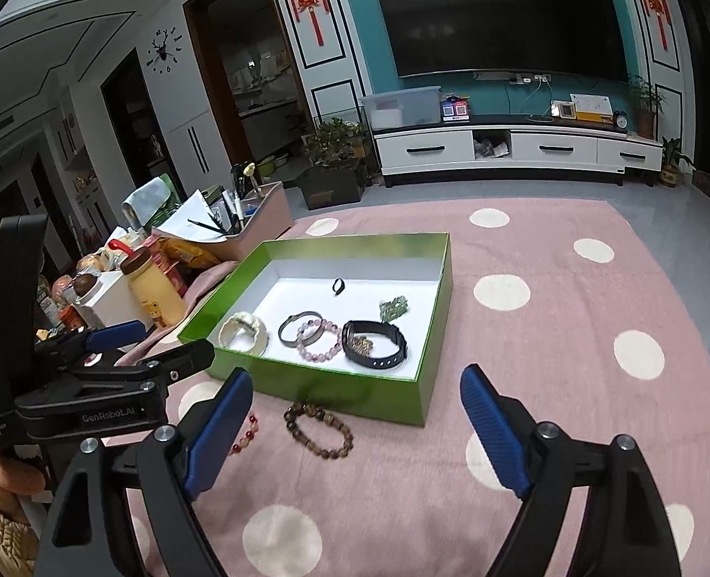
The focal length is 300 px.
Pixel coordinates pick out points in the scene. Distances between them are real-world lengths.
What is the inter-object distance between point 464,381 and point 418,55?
82.44 inches

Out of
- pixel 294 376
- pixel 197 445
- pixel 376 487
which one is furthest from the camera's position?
pixel 294 376

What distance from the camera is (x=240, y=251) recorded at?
54.2 cm

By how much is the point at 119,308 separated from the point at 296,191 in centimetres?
213.6

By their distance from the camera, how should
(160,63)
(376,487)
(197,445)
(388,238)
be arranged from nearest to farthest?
(197,445) → (376,487) → (388,238) → (160,63)

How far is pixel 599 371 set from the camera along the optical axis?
21.7cm

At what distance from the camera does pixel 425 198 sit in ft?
5.512

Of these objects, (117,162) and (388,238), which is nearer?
(388,238)

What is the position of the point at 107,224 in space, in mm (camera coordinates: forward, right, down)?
(2870, -3185, -824)

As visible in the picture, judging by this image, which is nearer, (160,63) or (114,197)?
(160,63)

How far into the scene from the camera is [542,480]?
0.052 meters

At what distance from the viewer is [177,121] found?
227.3 cm

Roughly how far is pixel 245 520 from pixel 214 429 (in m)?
0.204

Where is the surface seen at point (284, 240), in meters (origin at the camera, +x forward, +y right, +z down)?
(0.428, -0.102, -0.069)

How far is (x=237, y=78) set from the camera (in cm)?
324.6

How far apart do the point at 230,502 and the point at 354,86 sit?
224.2 cm

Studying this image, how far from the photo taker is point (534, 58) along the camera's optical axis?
1.245 meters

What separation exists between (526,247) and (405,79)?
1.857 meters

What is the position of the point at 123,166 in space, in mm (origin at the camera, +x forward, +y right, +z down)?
(2723, -2877, -1510)

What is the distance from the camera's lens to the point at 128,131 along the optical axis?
269.9 cm

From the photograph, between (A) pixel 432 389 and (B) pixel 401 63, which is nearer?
(A) pixel 432 389

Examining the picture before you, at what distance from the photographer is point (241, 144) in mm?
2507

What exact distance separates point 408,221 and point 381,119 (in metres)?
1.442
